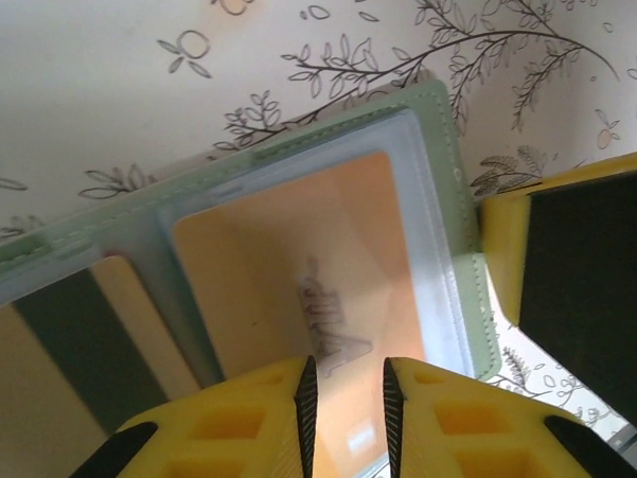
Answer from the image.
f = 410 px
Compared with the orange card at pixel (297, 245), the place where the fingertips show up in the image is lower.
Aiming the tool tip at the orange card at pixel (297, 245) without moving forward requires 1 cm to the left and 2 cm up.
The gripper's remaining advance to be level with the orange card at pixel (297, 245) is 2 cm.
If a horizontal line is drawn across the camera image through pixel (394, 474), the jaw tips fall above it.
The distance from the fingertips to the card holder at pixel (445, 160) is 7 cm.
